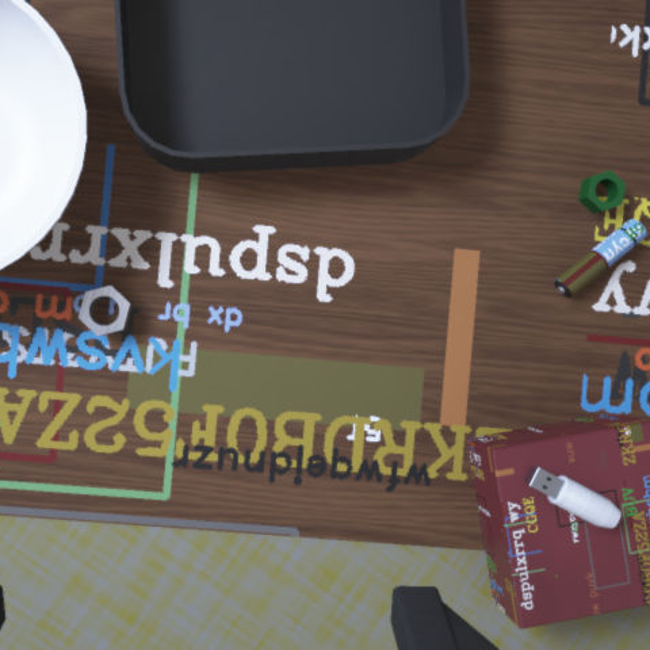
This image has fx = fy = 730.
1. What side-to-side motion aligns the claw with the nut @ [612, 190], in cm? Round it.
Best guess: 17 centimetres to the right.
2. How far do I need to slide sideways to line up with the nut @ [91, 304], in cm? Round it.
Estimate: 6 centimetres to the left.
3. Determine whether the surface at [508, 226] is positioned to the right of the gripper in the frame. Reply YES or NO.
YES
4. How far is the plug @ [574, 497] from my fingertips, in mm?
Roughly 203 millimetres.
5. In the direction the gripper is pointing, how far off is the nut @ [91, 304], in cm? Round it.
18 centimetres in the pointing direction.
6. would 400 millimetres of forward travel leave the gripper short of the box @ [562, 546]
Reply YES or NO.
NO
